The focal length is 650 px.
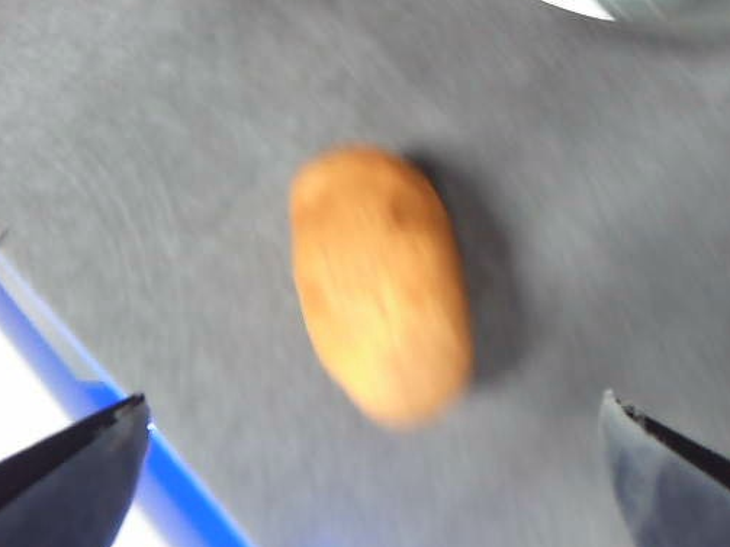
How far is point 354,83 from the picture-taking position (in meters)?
0.267

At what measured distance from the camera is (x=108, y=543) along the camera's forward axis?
0.366 ft

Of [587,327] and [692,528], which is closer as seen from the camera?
[692,528]

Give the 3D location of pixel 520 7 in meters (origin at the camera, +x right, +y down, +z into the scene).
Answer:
(0.059, -0.102, 0.252)

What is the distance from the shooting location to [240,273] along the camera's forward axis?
275mm

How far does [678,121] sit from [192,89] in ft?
0.642

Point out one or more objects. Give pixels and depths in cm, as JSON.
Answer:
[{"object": "blue strip", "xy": [183, 495], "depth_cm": 27.4}, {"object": "potato", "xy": [380, 282], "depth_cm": 20.5}]

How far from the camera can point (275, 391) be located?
26.7cm

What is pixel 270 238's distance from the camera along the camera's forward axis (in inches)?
10.72

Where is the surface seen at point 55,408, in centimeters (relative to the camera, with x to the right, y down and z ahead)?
(-13.5, 5.9, 29.3)

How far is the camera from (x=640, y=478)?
0.115 metres

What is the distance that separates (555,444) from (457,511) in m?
0.045

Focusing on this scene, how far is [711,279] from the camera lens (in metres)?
0.227

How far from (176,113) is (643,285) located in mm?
203

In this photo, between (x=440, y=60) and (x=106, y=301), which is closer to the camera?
(x=440, y=60)

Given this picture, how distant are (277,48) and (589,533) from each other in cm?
22.6

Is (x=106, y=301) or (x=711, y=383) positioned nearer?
(x=711, y=383)

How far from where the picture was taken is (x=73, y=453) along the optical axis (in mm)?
100
